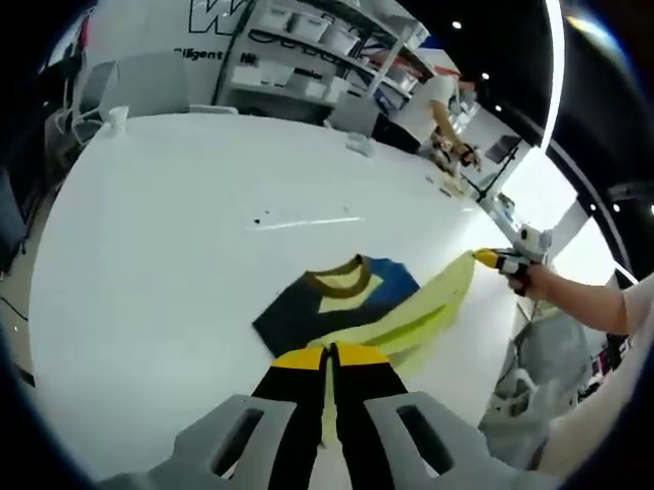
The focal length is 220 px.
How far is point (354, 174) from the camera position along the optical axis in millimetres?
687

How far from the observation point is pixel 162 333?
18.4cm

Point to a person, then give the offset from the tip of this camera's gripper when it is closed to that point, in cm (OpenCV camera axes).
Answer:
(434, 107), offset (67.0, -93.2, 95.1)

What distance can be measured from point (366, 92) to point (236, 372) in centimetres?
258.9

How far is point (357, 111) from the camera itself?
6.110 ft

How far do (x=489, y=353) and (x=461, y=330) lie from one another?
0.460 ft

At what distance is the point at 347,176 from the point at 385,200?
141mm

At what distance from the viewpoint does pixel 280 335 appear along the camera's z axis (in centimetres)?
25.3

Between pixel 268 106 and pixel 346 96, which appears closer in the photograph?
pixel 346 96

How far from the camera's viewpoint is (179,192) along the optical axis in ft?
1.079

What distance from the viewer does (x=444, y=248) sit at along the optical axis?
2.064 ft

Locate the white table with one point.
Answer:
(164, 255)

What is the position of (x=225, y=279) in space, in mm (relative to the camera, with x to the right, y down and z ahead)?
(-147, 48, 273)

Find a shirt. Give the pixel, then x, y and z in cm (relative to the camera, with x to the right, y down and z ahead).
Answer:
[327,301], at (-0.5, 8.5, 31.8)

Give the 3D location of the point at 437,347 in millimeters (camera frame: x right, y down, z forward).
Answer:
(204, 197, 345)

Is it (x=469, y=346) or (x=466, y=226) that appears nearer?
(x=469, y=346)

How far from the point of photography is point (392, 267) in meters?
0.433

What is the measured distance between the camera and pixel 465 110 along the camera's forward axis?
3.286m

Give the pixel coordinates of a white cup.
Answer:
(118, 115)

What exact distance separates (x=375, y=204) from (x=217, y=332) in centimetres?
51.6
